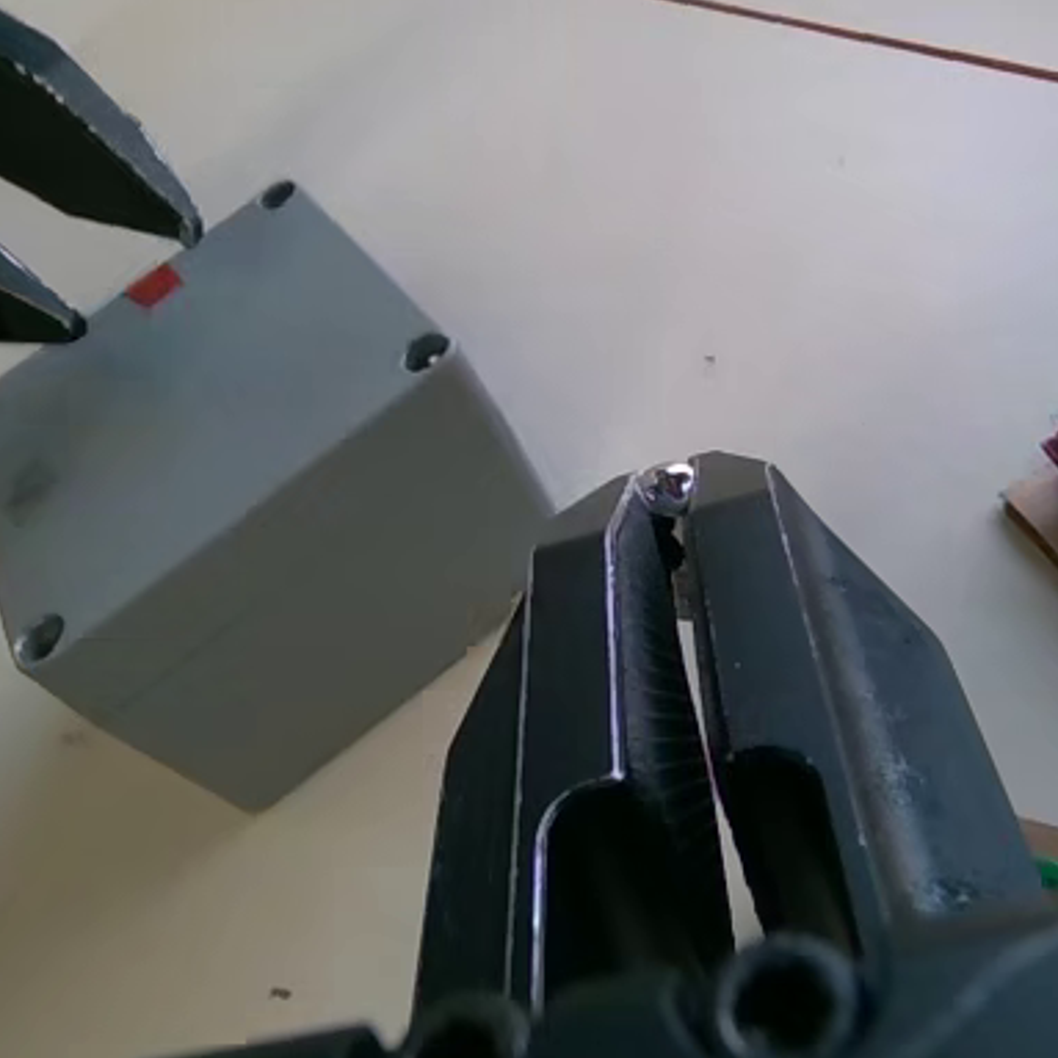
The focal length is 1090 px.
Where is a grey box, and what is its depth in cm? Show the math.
Location: (258, 504)
Edge pixels: (23, 669), (463, 359)
Size in pixels = √((463 - 23)² + (669 - 359)²) = 538 px
Real size ≈ 7.2 cm
Depth = focal length × real size / size in pixels = 1090 × 7.2 / 538 = 14.6 cm
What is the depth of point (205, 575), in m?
0.150
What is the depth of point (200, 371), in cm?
17.0
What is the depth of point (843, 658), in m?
0.067
